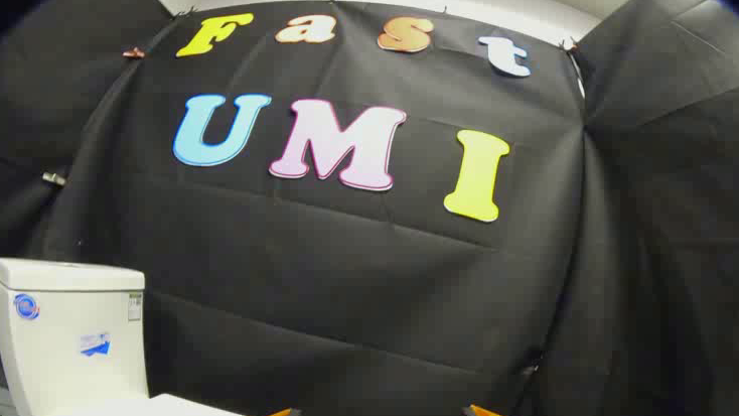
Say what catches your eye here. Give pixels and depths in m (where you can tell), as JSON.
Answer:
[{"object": "white toilet", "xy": [77, 364]}, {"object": "tank", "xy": [70, 322]}, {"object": "black cloth wall", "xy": [358, 301], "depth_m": 0.776}]

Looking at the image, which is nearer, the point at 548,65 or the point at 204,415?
the point at 204,415

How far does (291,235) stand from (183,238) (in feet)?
1.096

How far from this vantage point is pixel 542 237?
81.6cm

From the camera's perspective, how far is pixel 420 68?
1037 mm

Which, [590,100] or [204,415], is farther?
[590,100]

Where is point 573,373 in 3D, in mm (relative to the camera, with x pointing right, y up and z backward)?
(502, -433, -592)

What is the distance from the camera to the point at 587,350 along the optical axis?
594 millimetres

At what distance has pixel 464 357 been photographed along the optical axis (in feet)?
2.366

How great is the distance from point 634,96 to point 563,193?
0.473 metres

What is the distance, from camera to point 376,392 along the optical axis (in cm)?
69.2

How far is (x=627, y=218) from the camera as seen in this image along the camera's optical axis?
65.6cm

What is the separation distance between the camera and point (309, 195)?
874mm

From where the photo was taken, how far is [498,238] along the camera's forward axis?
82.5 cm

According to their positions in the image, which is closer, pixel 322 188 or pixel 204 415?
pixel 204 415

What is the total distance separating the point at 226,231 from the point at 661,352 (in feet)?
3.640

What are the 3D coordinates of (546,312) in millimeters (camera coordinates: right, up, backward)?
(479, -304, -756)

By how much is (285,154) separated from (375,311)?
21.88 inches
